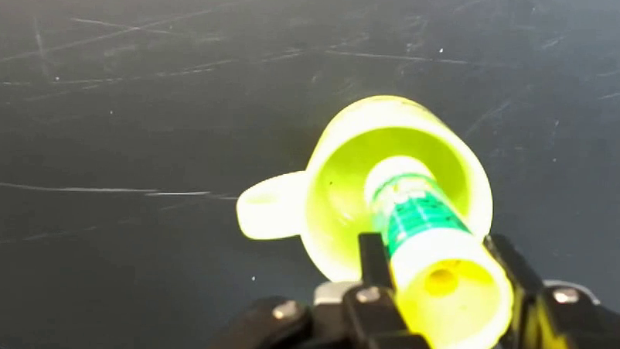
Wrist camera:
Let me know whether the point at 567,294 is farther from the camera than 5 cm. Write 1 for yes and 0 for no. 1
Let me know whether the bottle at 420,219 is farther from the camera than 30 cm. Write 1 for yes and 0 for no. 0
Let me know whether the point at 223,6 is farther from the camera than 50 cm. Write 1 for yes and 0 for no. 0
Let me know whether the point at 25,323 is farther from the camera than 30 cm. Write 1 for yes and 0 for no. 1
